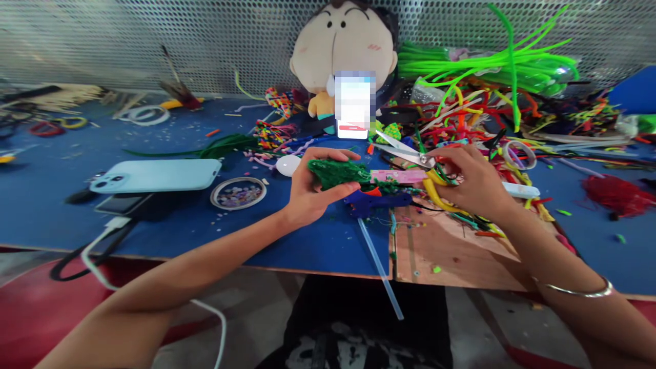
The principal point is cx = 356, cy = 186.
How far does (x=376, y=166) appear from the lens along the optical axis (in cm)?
34.7

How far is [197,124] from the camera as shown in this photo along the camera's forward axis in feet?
1.512

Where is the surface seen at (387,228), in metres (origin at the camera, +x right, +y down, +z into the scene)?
(0.049, 0.088, 0.258)

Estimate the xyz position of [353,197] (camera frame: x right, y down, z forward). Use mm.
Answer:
(-5, 25, 273)

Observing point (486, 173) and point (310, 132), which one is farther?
point (310, 132)

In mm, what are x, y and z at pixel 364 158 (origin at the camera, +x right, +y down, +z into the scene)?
(16, -83, 362)

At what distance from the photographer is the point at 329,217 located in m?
0.266

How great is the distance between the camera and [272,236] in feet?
0.646

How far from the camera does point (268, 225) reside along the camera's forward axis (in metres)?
0.191

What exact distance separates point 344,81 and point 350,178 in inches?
11.81

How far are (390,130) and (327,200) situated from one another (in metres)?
0.291

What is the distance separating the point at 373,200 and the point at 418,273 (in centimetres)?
14.5

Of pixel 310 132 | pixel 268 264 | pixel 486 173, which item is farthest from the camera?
pixel 310 132

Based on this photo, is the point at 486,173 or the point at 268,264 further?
the point at 268,264

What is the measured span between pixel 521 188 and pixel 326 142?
41.0 centimetres

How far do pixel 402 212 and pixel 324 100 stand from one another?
0.381 metres

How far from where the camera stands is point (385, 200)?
26.4 cm

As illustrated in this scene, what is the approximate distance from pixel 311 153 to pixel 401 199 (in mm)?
173

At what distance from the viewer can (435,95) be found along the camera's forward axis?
14.50 inches

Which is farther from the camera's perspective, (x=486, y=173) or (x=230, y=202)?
(x=230, y=202)

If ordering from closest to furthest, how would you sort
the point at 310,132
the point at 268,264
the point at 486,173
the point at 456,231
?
the point at 486,173
the point at 268,264
the point at 456,231
the point at 310,132

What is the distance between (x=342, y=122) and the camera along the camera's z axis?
38.2cm

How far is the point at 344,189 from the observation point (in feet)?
0.538
